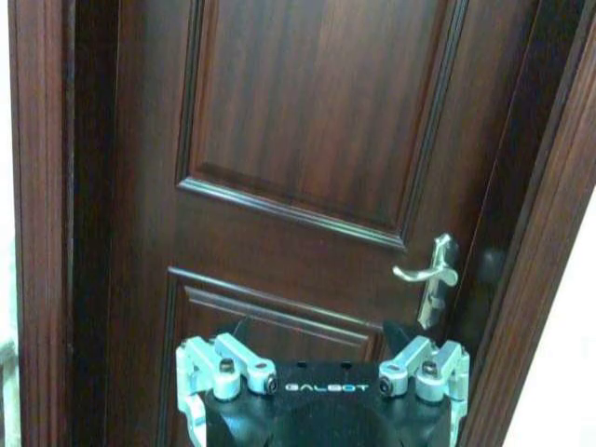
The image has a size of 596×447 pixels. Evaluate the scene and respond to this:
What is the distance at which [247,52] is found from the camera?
0.54 metres

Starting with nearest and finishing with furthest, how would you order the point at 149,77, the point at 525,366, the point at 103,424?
the point at 525,366, the point at 149,77, the point at 103,424

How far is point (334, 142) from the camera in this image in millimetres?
558

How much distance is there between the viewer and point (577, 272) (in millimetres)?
485

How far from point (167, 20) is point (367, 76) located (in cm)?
35.5

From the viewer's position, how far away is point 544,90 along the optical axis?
0.47 m

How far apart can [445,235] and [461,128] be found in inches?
5.82

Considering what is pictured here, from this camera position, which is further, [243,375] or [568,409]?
[568,409]

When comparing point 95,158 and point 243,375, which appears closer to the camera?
point 243,375

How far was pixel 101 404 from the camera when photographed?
0.66 m

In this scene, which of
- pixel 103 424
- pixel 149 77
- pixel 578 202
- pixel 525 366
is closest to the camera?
pixel 578 202

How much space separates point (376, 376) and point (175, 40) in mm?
553

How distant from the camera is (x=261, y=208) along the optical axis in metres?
0.58

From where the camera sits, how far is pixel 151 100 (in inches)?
21.67

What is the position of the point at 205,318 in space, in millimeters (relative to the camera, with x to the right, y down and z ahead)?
(-199, 144, 629)

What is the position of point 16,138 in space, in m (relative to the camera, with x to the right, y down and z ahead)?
(-0.437, -0.100, 0.467)

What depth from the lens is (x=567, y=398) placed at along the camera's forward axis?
1.725ft

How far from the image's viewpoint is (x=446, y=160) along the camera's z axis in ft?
1.81

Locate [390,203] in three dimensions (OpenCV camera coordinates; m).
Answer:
(0.168, -0.031, 0.574)

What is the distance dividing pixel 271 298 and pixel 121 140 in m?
0.36

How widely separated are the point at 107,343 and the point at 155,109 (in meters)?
0.39

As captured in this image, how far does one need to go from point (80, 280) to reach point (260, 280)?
316 millimetres

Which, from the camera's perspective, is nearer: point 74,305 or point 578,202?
point 578,202
